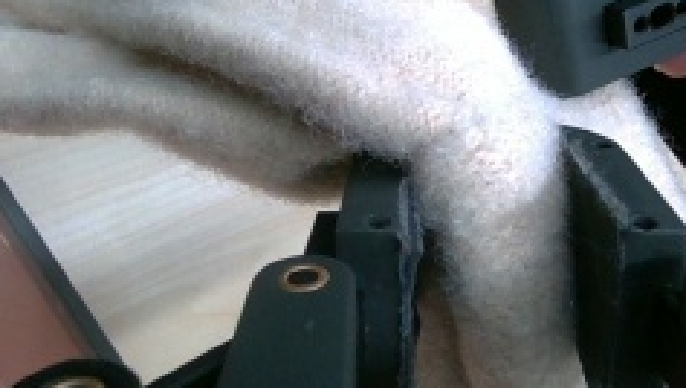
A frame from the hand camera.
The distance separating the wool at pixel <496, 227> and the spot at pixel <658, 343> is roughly 1.0 inches.
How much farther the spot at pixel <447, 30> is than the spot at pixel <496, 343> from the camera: 0.9 inches.
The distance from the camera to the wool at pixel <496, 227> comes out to 3.3 inches.
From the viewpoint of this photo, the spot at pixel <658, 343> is 2.8 inches away.
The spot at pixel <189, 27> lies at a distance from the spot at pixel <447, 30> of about 1.8 inches.
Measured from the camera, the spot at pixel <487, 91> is 4.2 inches away.
